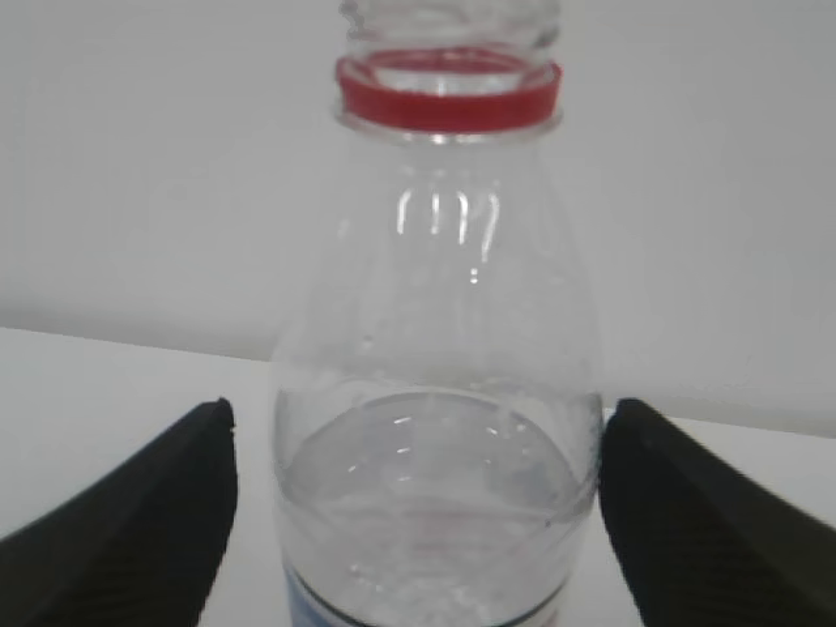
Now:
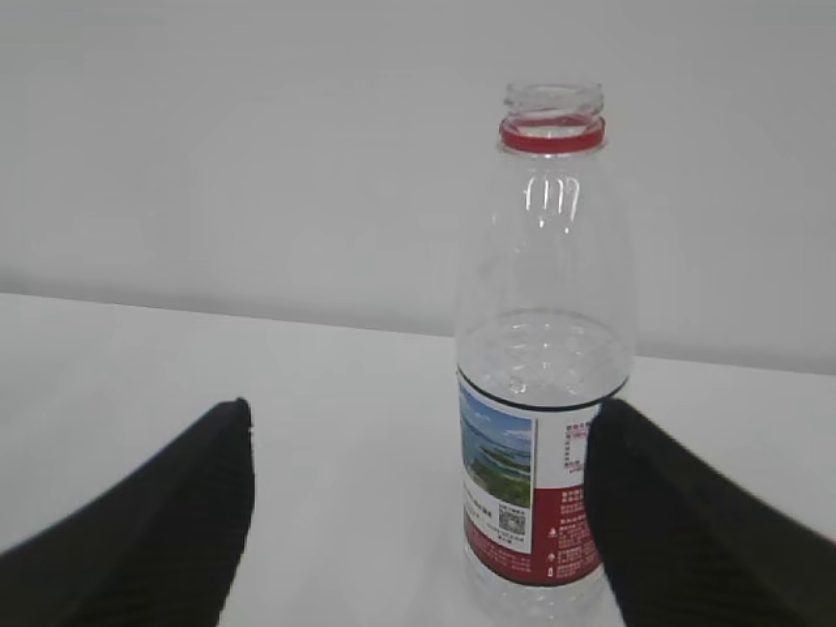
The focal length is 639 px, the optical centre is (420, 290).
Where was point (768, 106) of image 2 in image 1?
[745, 84]
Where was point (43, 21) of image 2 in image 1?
out of view
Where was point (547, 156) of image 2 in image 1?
[437, 138]
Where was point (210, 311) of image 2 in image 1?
[29, 321]
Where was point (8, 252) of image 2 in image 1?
out of view
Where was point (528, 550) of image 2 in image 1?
out of view
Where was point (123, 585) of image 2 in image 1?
on the gripper
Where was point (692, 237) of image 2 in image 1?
[640, 248]
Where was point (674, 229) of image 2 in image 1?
[618, 237]
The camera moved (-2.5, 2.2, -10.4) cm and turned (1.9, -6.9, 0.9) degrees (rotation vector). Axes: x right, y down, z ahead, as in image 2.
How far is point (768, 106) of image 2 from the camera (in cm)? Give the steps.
In image 1: (745, 84)
Lens distortion: small
Corrected for the turn = (745, 84) rotated by (-1.9, 6.9, -0.9) degrees = (841, 87)
Disparity in x = 841 - 768 = 73 px
Pixels from centre = 841 - 420 = 421 px
Depth = (focal length * move right - pixels from centre * move ahead) / disparity = (639 * (-2.5) - 421 * (-10.4)) / 73 = (-1597.5 - (-4378.4)) / 73 = 2780.9 / 73 = 38.1 cm
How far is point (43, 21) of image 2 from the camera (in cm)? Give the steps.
In image 1: out of view, so can't triangulate
Depth ~ 47.8 cm
